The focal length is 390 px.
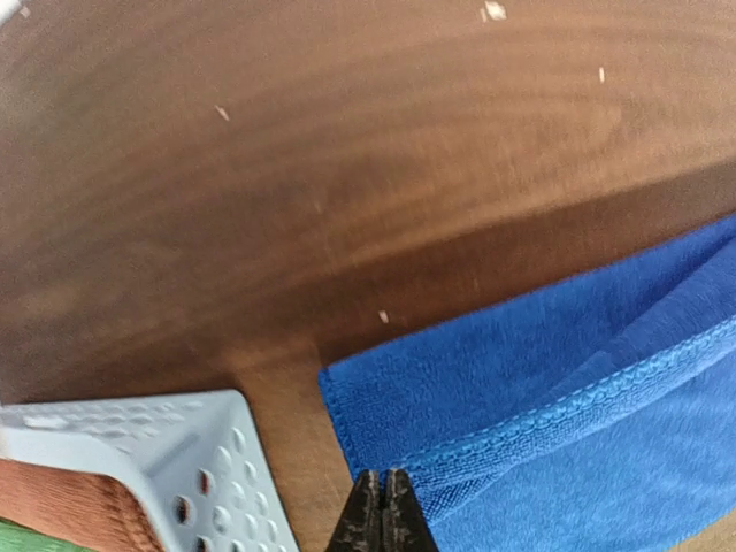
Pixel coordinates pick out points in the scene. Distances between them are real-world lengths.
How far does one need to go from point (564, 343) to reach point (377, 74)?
130 mm

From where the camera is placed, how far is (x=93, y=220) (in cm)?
15.5

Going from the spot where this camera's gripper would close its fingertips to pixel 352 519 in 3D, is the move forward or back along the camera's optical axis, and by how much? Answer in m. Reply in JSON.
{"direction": "back", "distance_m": 0.024}

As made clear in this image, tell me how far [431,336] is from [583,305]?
0.063m

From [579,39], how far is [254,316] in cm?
18.8

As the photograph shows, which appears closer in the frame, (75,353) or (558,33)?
(558,33)

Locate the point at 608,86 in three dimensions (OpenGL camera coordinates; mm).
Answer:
(102, 89, -134)

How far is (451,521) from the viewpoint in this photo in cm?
15.4

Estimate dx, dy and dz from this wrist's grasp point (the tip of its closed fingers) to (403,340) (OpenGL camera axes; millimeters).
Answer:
(8, 33, -52)

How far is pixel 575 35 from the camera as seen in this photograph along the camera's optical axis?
5.25 inches

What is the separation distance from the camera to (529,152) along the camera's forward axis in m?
0.140

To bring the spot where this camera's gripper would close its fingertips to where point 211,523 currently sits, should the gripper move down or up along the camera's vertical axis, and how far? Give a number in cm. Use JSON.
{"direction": "down", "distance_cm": 2.0}

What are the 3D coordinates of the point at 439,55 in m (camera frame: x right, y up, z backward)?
(0.026, 0.096, -0.139)

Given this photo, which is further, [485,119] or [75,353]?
[75,353]

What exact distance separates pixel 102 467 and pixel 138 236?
11.4 cm

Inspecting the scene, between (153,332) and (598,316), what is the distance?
192 mm

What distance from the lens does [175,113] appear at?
0.148 m

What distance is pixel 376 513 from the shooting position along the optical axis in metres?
0.074

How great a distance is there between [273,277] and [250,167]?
0.153ft

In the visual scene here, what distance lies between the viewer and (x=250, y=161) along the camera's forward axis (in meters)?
0.148

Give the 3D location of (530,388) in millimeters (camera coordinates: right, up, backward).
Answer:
(56, -37, -132)

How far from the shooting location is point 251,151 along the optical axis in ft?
0.483

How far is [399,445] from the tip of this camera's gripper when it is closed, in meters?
0.035

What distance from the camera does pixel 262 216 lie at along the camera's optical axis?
0.489ft
